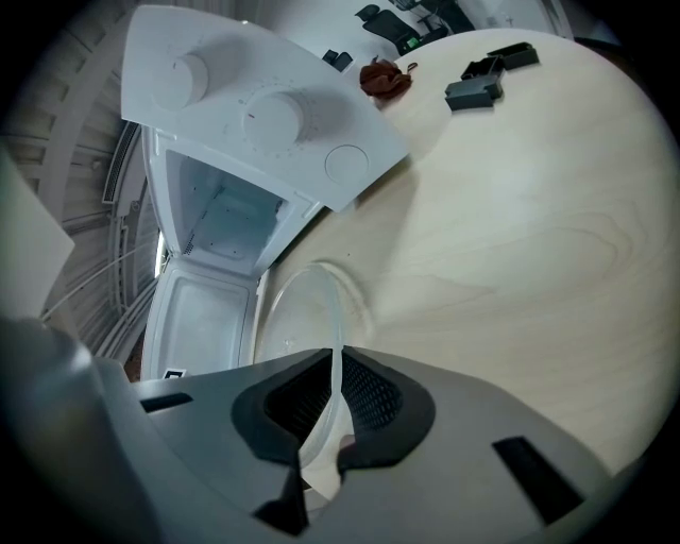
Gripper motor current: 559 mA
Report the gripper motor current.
The gripper motor current is 559 mA.
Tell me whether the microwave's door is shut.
No, it's open.
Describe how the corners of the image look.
The corners are dark, with heavy vignetting from the wide fisheye lens.
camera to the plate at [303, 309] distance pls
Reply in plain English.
Close to 20.1 centimetres.
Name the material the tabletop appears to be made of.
Light wood or wood-look laminate.
